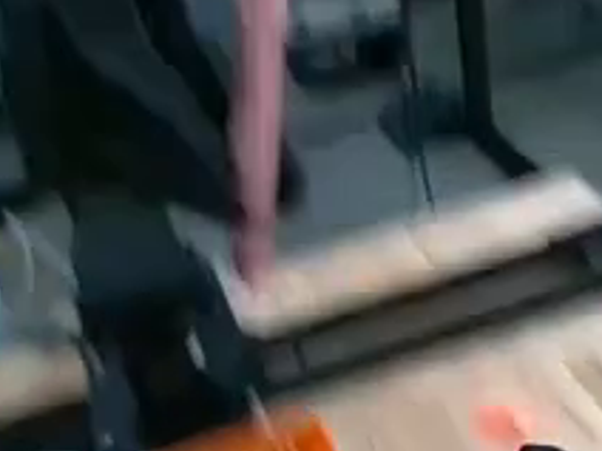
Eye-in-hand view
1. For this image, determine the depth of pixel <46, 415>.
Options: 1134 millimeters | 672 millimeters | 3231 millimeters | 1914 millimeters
672 millimeters
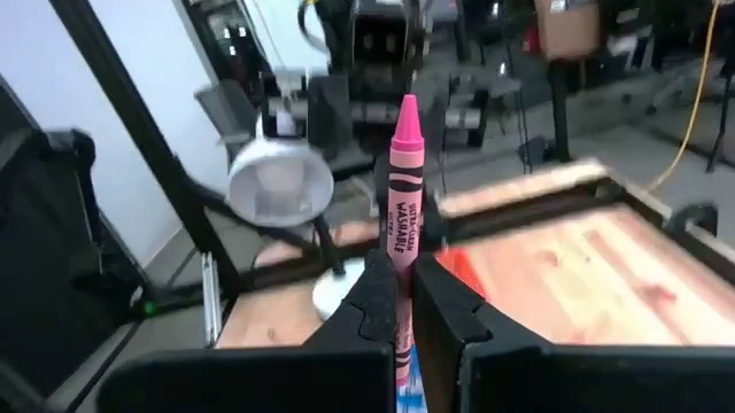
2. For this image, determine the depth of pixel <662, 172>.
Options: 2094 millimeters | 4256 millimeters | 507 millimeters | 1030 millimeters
2094 millimeters
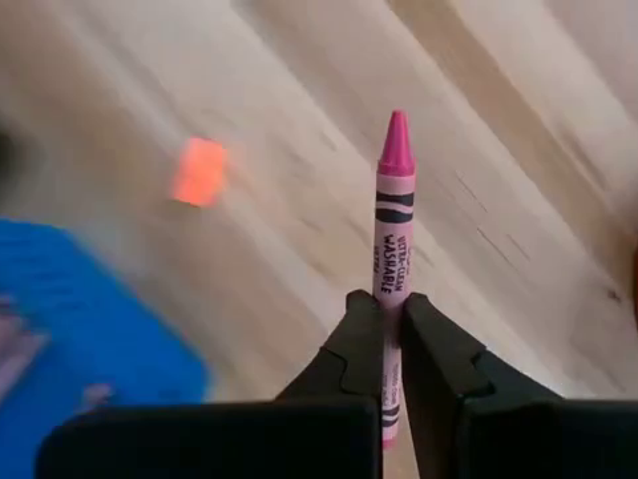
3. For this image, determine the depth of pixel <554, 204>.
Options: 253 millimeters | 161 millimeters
161 millimeters
